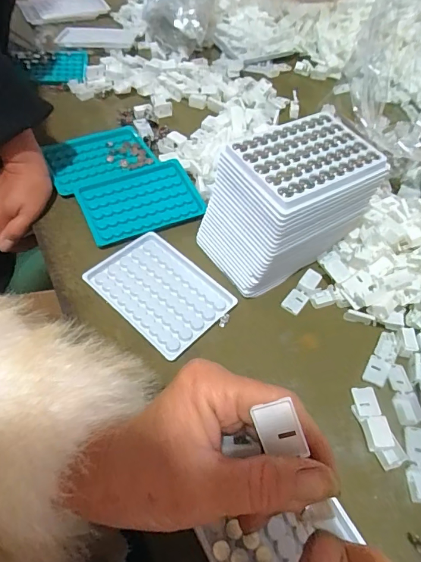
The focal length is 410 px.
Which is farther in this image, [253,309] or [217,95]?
[217,95]

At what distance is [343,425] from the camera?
1.149ft

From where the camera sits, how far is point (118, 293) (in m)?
0.41

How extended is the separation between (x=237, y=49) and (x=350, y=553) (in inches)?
29.24

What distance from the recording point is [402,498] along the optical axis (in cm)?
31.7

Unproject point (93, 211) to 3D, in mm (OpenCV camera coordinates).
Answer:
(-132, -79, 460)

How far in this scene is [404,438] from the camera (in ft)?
1.12

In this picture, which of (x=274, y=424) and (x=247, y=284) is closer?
(x=274, y=424)

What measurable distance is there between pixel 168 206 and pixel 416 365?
306mm

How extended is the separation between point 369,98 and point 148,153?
1.343 feet

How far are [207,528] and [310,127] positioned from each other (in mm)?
346

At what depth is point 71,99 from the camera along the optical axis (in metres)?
0.61

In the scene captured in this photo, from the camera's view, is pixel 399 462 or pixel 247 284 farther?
pixel 247 284

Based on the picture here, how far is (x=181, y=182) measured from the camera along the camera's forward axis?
0.50 m

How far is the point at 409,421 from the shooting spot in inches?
13.79

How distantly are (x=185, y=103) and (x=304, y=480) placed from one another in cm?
58.4

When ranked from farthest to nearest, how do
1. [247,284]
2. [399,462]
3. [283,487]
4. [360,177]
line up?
[247,284] → [360,177] → [399,462] → [283,487]

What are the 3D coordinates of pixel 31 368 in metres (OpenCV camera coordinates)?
(-0.095, 0.047, 0.218)

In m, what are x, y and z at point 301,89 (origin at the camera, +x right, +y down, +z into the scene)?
(0.162, -0.340, 0.724)

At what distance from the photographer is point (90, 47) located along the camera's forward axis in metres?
0.69

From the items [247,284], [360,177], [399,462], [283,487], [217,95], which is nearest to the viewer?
[283,487]

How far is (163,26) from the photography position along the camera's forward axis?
0.70m

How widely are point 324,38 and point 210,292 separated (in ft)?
1.99
